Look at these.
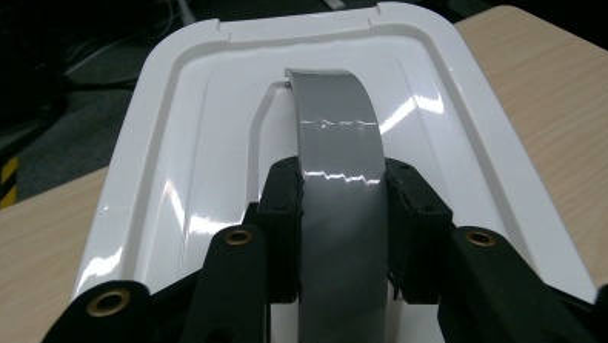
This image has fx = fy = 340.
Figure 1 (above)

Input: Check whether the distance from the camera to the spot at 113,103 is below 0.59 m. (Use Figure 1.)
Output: No
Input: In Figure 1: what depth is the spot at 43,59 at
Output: ~1.49 m
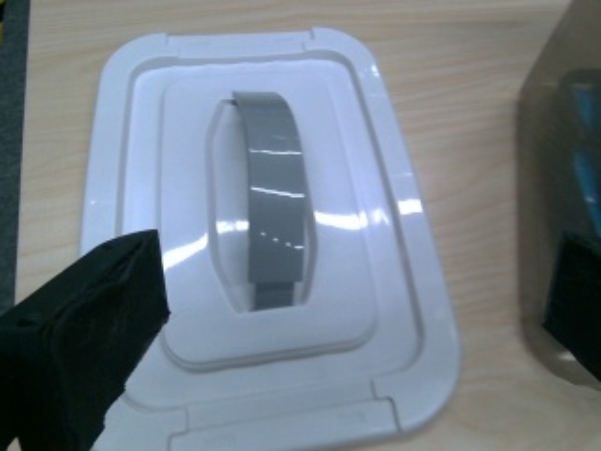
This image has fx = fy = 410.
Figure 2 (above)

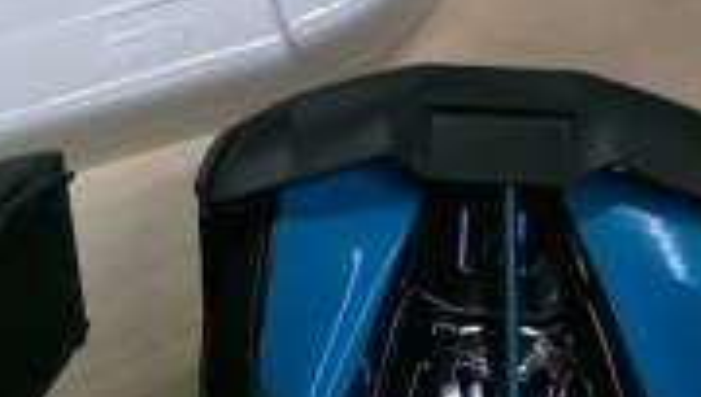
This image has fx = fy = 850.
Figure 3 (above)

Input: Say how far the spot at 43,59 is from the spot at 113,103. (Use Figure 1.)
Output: ~0.38 m
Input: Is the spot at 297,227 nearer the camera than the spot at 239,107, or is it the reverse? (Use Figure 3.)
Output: The spot at 297,227
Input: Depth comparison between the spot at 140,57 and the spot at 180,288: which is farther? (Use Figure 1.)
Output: The spot at 140,57
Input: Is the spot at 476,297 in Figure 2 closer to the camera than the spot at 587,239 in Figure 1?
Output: Yes
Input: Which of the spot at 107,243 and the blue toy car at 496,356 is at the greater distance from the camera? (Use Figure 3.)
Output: The spot at 107,243
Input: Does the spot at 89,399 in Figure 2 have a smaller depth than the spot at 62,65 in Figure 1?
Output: Yes
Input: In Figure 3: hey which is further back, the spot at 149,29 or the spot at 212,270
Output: The spot at 149,29
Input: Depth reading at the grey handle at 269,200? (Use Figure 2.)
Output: ~0.17 m
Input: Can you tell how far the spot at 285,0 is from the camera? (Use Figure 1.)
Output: ~1.86 m
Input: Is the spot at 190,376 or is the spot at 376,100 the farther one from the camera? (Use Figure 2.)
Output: The spot at 376,100
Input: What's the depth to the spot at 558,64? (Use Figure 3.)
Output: ~0.14 m
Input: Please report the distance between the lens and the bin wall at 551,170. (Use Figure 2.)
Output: ~0.23 m
